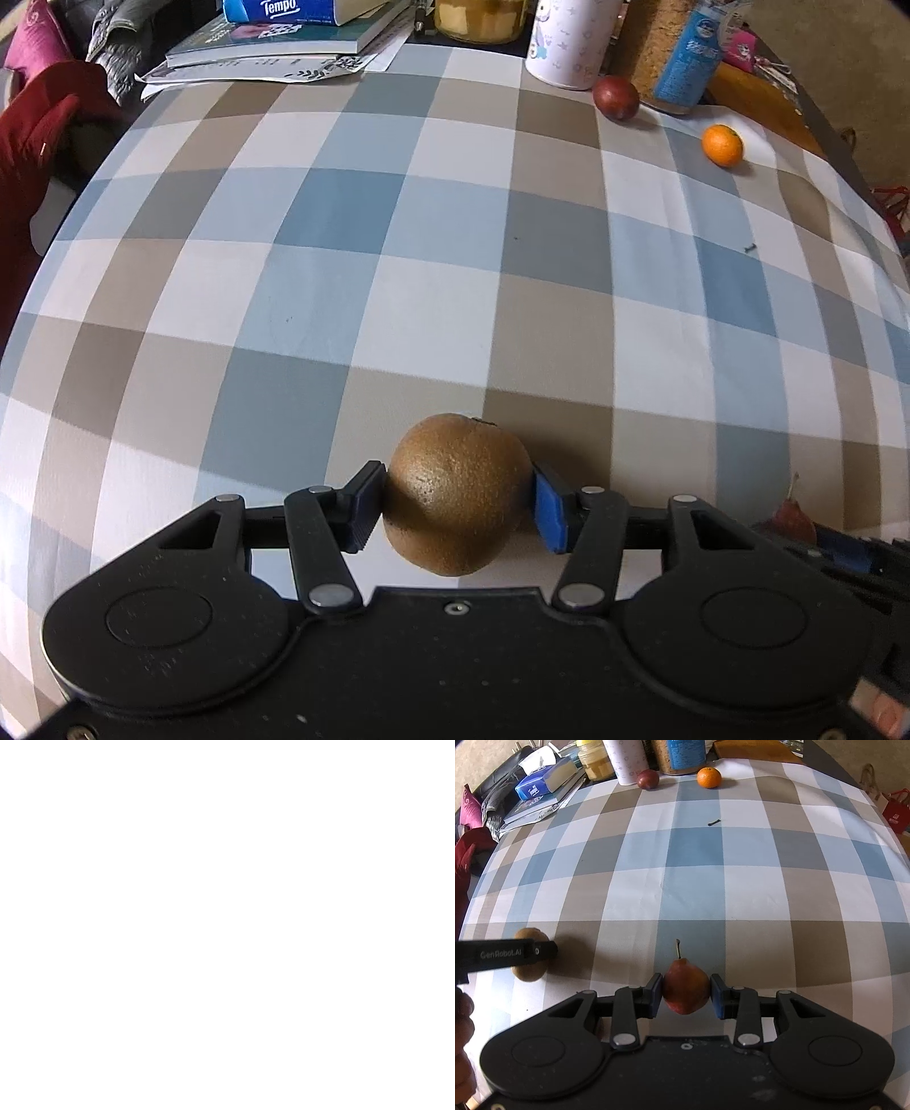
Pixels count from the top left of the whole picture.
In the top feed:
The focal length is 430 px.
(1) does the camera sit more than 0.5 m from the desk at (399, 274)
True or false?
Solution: False.
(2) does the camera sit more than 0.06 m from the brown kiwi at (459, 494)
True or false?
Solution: True.
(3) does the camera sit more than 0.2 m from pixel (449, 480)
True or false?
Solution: False.
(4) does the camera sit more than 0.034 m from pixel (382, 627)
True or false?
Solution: True.
